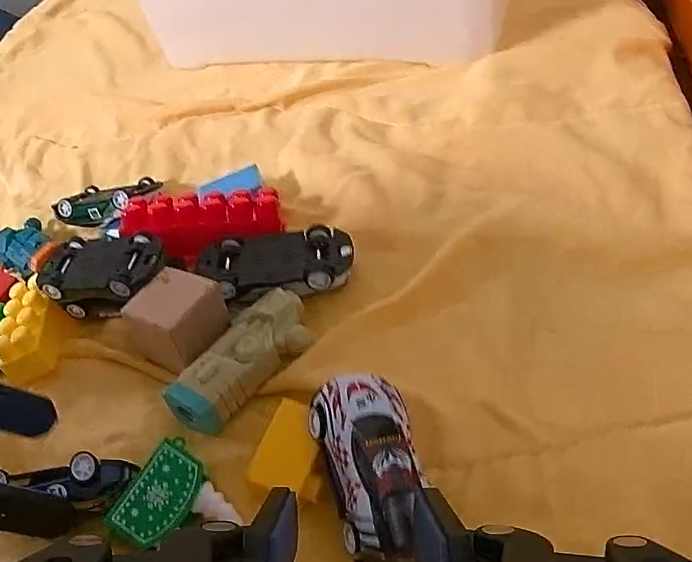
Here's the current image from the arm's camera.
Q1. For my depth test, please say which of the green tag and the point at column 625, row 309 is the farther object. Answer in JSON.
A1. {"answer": "point at column 625, row 309"}

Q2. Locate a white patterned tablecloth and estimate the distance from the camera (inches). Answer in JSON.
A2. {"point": null, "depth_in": null}

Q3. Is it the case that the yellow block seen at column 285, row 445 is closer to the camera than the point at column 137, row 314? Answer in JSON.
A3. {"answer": true}

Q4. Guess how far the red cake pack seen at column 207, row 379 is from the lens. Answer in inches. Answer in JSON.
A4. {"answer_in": null}

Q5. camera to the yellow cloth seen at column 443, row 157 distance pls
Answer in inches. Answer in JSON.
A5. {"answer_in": 11.4}

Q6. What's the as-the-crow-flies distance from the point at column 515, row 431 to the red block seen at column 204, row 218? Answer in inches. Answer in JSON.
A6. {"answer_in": 6.2}

